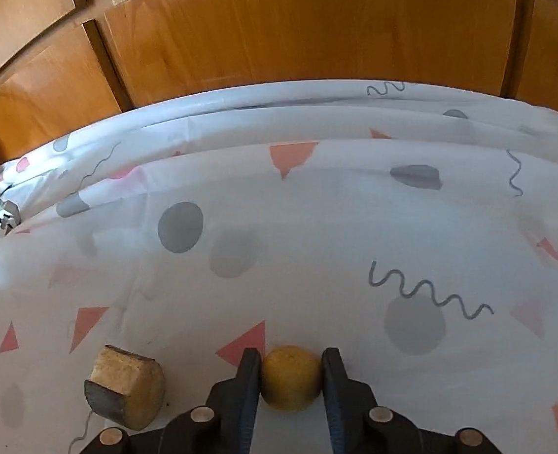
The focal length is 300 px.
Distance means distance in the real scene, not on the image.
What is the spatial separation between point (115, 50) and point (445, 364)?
0.347 m

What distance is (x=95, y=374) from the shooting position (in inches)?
3.76

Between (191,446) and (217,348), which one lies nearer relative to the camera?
(191,446)

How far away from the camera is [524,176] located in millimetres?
134

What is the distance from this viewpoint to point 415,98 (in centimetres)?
22.0

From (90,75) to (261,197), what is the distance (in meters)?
0.248

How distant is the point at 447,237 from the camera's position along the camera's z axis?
0.138m

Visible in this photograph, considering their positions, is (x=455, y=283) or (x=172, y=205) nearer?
(x=455, y=283)

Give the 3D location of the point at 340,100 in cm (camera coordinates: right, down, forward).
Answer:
(4.9, -10.5, 23.1)

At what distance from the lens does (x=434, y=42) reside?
199mm

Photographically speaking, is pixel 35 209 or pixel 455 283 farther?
pixel 35 209

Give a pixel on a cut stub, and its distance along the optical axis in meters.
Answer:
(126,393), 0.090 meters

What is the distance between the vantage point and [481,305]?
0.120 meters

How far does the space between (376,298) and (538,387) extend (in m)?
0.095

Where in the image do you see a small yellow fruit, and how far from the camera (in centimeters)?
(292, 379), 9.8 centimeters

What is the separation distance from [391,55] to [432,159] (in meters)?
0.128

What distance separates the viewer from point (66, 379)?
0.121m

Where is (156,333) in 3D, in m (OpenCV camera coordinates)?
(-0.062, 0.051, 0.136)

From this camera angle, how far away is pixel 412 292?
132 millimetres
